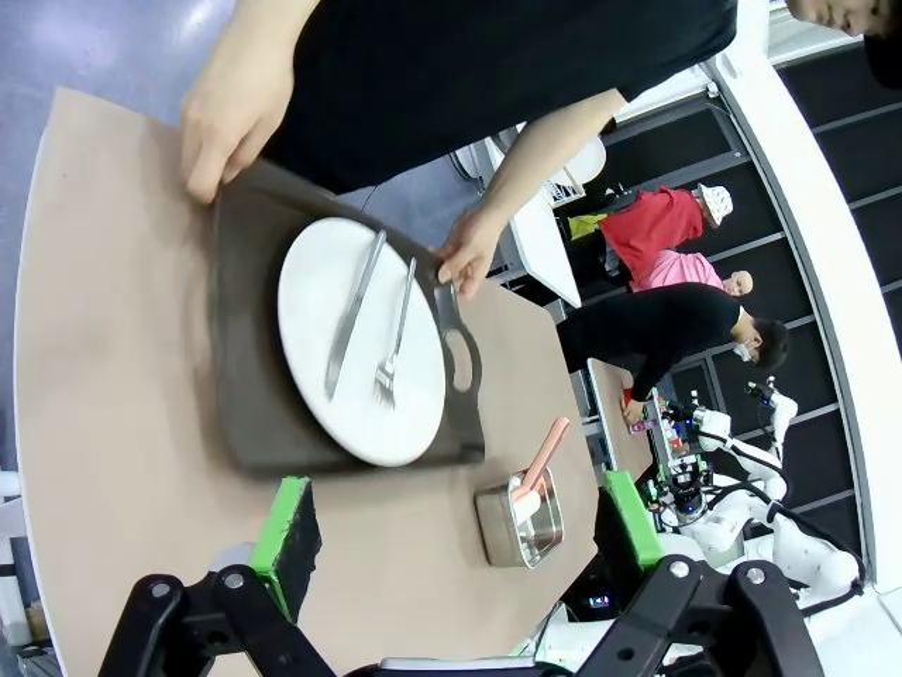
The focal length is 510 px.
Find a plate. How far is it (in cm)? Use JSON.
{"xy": [327, 257], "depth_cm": 50.7}
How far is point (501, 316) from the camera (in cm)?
94.3
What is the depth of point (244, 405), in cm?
37.6
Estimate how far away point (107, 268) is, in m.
0.297
